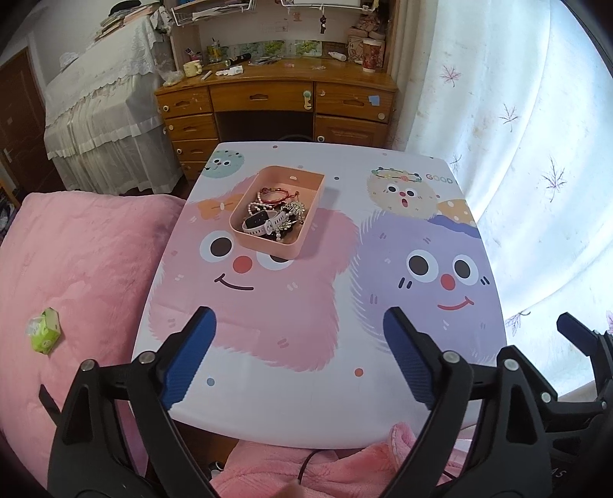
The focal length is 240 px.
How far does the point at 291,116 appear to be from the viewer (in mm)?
990

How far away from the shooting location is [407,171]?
0.54 meters

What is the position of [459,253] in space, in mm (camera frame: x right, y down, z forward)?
(321, 24, 406)

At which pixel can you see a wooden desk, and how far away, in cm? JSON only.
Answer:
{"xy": [276, 99], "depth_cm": 91.2}

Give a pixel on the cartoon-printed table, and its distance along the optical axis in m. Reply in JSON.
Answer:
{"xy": [317, 402], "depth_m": 0.275}

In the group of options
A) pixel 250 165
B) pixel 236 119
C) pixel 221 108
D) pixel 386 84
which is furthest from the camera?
pixel 236 119

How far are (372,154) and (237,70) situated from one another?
0.81 m

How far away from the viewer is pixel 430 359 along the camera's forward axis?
6.9 centimetres

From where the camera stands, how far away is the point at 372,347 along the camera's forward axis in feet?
1.04

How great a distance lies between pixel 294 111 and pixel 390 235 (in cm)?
81.1

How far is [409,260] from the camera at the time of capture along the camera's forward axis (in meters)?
0.40

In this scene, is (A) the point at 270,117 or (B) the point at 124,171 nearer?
(A) the point at 270,117

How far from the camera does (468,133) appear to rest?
0.43 meters

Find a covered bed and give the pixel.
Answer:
(103, 99)

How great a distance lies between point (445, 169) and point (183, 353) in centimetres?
71.1

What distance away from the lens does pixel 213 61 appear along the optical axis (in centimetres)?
110.8

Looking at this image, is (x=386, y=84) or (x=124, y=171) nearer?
(x=386, y=84)

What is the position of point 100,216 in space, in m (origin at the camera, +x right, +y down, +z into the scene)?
(-0.756, -0.095, 0.642)

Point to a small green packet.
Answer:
(45, 331)

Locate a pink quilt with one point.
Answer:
(76, 269)

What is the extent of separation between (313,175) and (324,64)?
932mm

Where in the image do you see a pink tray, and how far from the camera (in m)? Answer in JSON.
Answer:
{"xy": [303, 234], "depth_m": 0.396}

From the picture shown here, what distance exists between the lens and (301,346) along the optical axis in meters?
0.32
